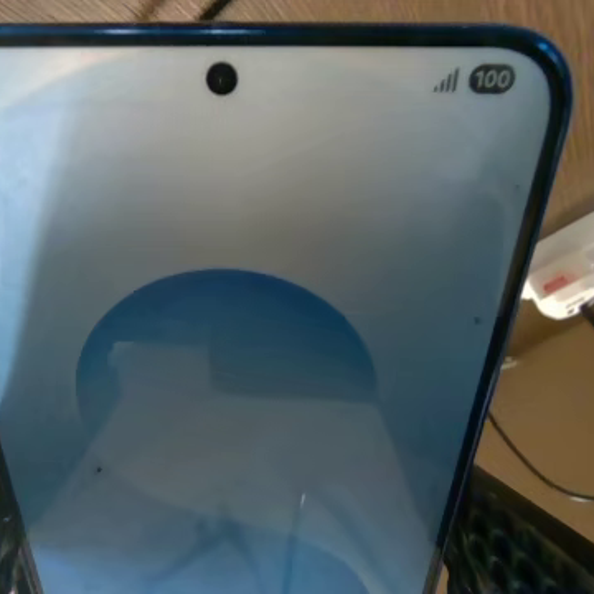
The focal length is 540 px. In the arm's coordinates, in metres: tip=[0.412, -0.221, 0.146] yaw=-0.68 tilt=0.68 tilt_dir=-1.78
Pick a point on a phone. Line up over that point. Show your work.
Phone: pixel (230, 200)
Where the gripper would land: (234, 487)
Error right in the picture: about 0.009 m
Error up in the picture: about 0.048 m
Picture right, in the arm's axes = (cos(yaw), sin(yaw)) = (cos(-0.68), sin(-0.68)) = (0.778, -0.629)
Picture up, in the arm's axes = (-sin(yaw), cos(yaw)) = (0.629, 0.778)
Move = error right * picture right + error up * picture up = 0.009 * (0.778, -0.629) + 0.048 * (0.629, 0.778) = (0.037, 0.032) m
Goal = tip + move = (0.412, -0.221) + (0.037, 0.032) = (0.449, -0.189) m
Distance to move = sqrt(0.037^2 + 0.032^2) = 0.049 m
Lined up before the move (within 0.02 m)? 0.049 >= 0.02, so no
